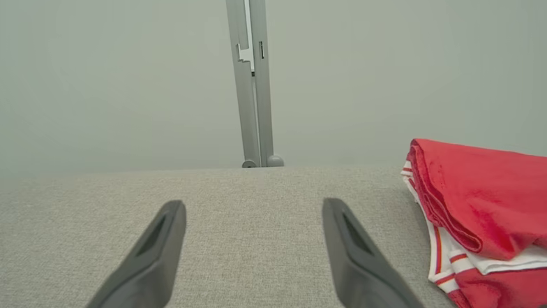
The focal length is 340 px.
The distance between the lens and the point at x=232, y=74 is 765 mm.
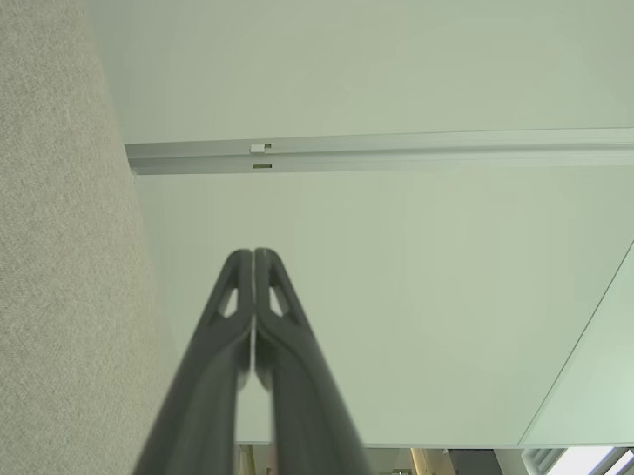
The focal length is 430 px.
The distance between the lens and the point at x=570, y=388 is 1140 mm.
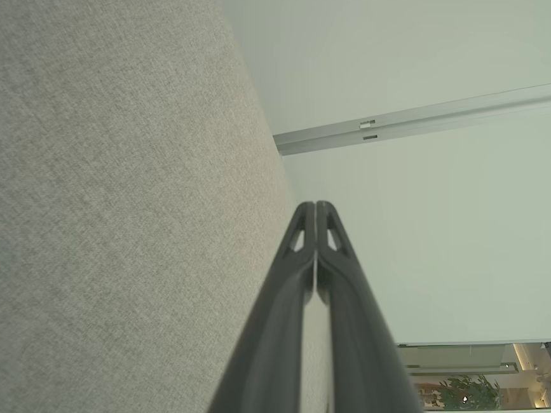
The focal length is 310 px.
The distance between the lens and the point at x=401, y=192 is 816 mm.
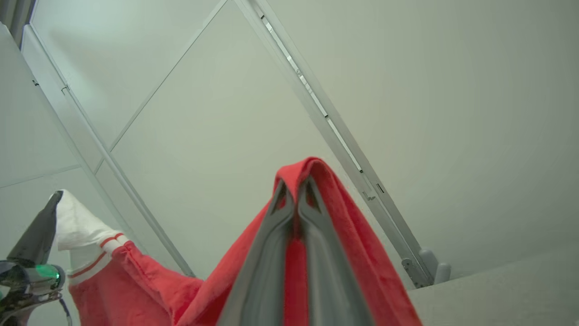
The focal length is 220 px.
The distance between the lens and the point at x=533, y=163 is 541 mm.
